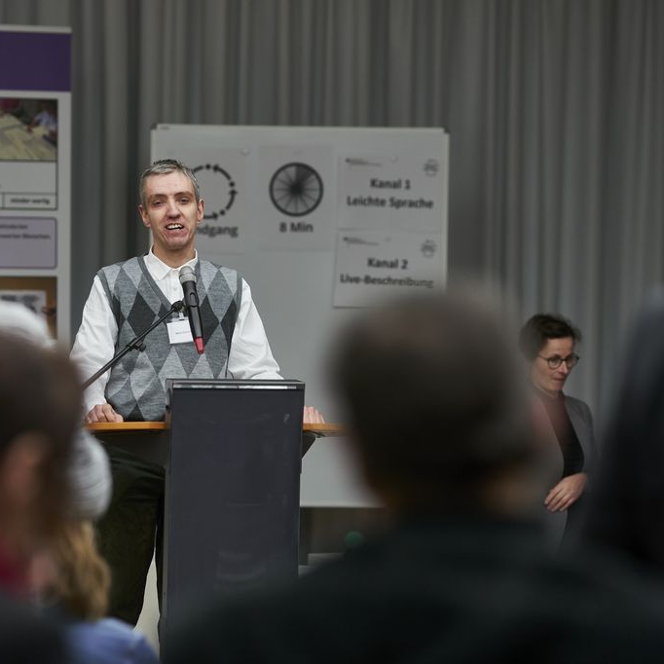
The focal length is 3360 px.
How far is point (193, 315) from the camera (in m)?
8.578
